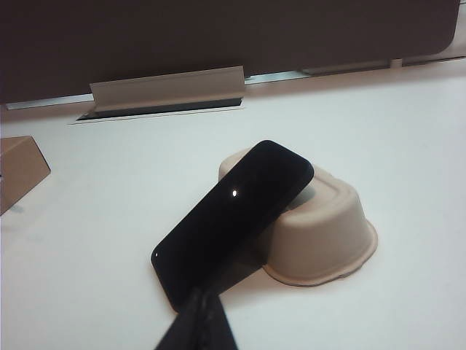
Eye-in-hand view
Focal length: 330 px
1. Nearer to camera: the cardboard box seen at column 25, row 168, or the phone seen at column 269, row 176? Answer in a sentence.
Between the phone seen at column 269, row 176 and the cardboard box seen at column 25, row 168, the nearer to the camera turns out to be the phone.
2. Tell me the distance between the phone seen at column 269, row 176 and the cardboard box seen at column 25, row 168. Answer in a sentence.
Measured in 3D, the distance from the phone seen at column 269, row 176 to the cardboard box seen at column 25, row 168 is 39.5 cm.
